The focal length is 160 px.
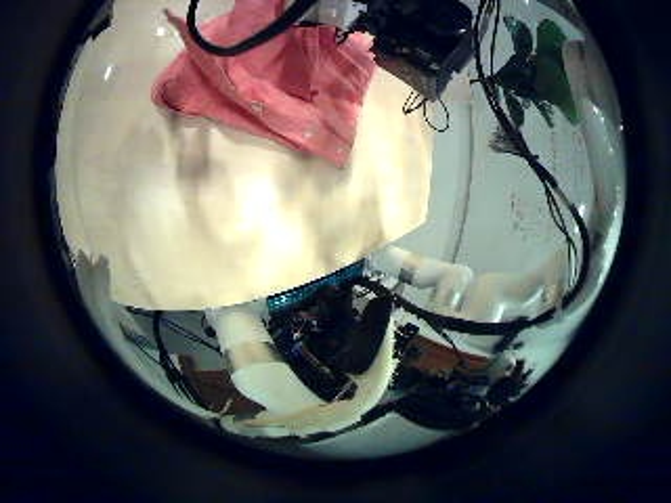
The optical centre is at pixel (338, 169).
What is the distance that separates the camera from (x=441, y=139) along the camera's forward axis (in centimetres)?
103.0

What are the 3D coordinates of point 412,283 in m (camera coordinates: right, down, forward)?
(0.213, 0.329, 0.366)

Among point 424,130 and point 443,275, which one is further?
point 424,130

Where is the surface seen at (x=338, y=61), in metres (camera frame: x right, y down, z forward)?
(0.001, -0.172, 0.223)

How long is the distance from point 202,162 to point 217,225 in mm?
88

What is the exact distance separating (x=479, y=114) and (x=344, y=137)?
1.120m

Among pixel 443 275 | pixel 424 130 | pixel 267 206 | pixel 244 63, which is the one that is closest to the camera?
pixel 244 63

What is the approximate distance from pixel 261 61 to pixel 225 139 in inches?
4.76

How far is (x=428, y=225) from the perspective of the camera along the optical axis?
1.092 meters

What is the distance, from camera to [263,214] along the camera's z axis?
225mm

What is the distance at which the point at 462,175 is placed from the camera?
923mm

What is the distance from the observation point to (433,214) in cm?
107.4

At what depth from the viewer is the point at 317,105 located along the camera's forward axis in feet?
0.815

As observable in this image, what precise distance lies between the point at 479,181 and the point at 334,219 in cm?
107.6

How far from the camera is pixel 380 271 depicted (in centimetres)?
45.3

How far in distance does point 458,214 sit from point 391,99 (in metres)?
1.009

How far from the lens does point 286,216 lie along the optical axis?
0.250m

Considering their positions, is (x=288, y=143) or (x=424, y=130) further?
(x=424, y=130)

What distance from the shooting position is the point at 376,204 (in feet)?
1.347

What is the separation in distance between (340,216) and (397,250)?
26.8 centimetres

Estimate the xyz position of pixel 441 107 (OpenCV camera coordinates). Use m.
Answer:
(0.774, -0.463, 1.009)

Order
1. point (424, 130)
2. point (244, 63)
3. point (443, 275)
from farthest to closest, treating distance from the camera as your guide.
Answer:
1. point (424, 130)
2. point (443, 275)
3. point (244, 63)
